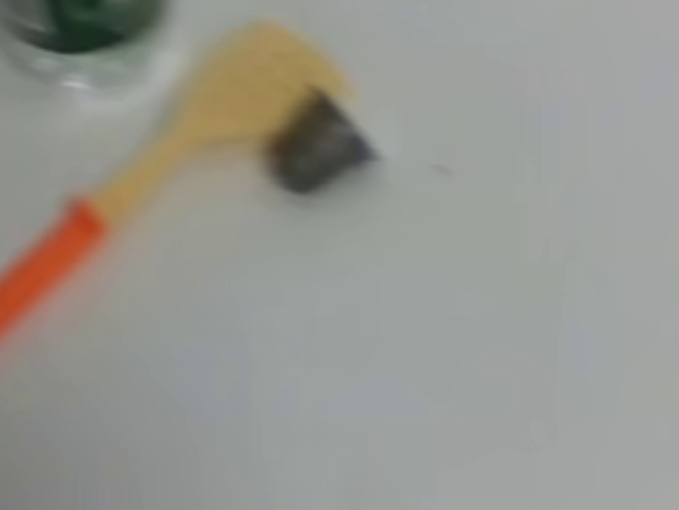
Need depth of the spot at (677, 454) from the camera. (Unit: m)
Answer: 0.474 metres.
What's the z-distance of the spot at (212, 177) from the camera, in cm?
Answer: 51.5 centimetres.
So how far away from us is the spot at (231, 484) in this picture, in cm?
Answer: 46.6 centimetres.
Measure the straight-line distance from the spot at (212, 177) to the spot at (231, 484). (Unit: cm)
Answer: 11.0 centimetres.
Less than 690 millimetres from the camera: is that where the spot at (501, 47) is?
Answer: Yes.
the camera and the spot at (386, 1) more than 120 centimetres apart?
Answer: No.
